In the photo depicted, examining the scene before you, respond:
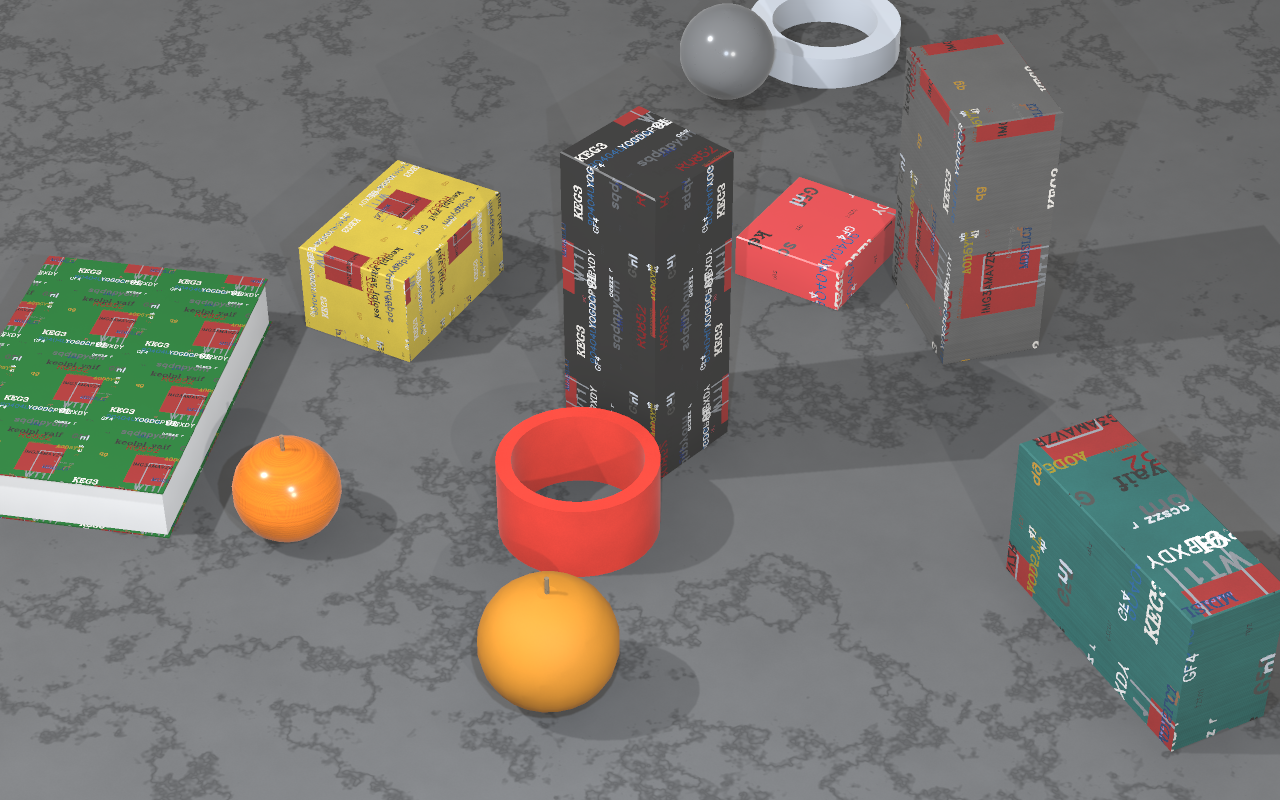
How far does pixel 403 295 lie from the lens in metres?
1.68

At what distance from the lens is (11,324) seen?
1690mm

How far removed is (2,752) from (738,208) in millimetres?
642

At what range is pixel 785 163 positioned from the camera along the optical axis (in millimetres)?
1888

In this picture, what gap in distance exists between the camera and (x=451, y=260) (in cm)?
172.1

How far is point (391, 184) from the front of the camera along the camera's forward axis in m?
1.76

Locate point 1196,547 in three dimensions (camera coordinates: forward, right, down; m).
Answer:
(1.438, 0.289, 0.077)

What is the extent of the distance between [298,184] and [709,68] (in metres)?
0.29

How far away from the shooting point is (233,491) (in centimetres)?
156.4

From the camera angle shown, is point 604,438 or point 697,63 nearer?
point 604,438

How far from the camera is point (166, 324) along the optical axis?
5.542 ft

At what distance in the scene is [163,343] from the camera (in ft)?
5.49

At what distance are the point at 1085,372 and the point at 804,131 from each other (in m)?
0.32

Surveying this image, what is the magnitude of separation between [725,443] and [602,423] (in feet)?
0.30

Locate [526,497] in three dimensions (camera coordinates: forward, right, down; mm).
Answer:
(1539, -63, 54)

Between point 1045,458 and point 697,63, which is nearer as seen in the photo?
point 1045,458

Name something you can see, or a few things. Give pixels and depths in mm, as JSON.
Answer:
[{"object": "ball", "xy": [727, 51], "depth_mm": 1906}, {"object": "box", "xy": [1144, 581], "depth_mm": 1424}]

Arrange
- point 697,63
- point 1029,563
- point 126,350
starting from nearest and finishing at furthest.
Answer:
point 1029,563 → point 126,350 → point 697,63
